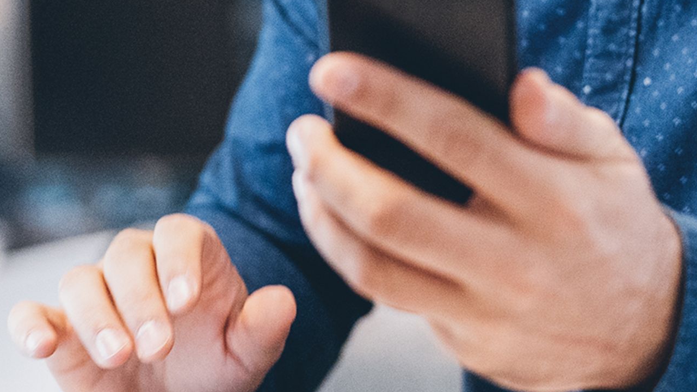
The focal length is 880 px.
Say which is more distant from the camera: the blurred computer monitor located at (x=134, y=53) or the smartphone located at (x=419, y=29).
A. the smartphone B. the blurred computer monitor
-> B.
